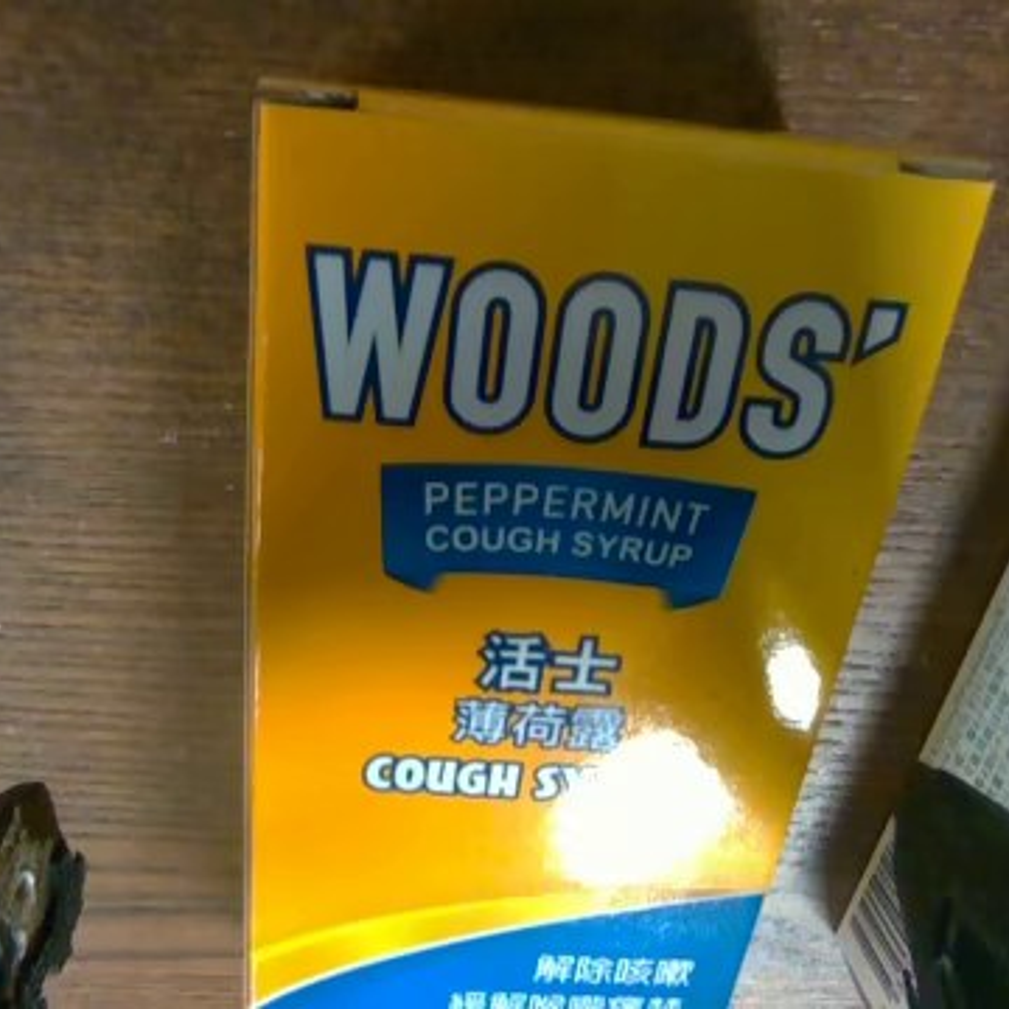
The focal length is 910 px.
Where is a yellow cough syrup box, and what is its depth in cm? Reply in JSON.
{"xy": [606, 312], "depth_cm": 7.1}
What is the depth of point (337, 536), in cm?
7.9
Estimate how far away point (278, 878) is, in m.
0.094
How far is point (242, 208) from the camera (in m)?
0.108
